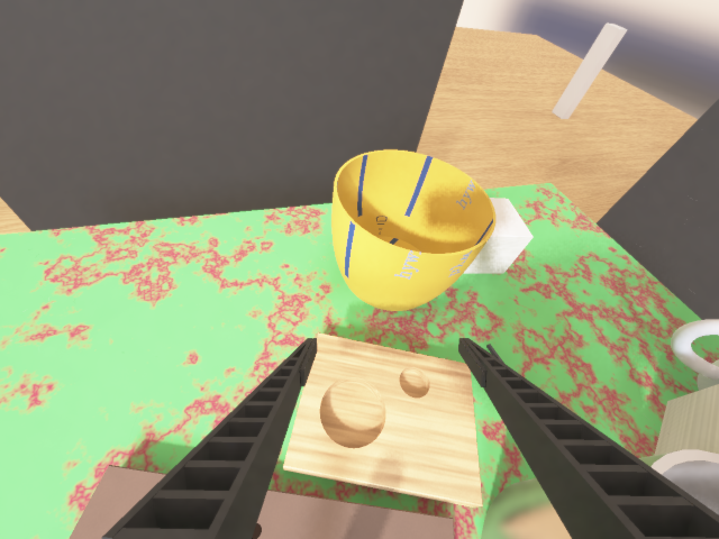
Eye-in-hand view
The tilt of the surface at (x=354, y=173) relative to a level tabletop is 89°.
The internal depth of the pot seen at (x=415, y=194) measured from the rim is 7cm.
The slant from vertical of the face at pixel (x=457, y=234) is 8°.
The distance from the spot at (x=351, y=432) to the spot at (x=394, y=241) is 16cm.
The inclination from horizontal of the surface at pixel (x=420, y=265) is 89°.
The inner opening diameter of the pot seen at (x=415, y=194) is 10cm.
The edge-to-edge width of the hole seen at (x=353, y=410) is 4cm.
